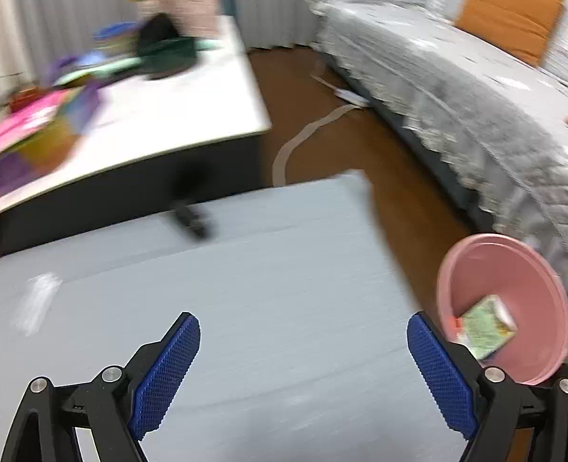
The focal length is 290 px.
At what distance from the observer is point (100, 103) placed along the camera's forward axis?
0.443 meters

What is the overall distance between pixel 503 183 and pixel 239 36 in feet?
6.329

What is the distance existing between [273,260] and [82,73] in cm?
73.5

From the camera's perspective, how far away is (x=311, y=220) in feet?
1.212

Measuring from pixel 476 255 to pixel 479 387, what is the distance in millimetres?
421

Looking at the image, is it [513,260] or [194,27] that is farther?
[194,27]

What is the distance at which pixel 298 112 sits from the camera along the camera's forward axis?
1.161 meters

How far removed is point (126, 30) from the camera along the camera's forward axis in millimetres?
581

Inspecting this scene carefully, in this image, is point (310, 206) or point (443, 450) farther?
point (310, 206)

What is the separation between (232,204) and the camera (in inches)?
15.40

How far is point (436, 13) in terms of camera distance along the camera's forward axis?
1149 mm

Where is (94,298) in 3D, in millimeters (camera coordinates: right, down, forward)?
(-245, 83, 309)

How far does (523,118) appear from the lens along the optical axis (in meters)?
0.408

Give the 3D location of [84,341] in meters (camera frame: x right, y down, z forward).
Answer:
(-0.243, 0.130, 0.273)

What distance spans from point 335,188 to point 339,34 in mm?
1170

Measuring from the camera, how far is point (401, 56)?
758mm

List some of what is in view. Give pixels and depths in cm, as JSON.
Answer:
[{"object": "green-and-white carton", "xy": [489, 327], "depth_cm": 43.3}, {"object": "white desk", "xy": [191, 117], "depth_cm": 37.1}, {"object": "grey mat", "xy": [257, 306], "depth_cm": 30.0}]
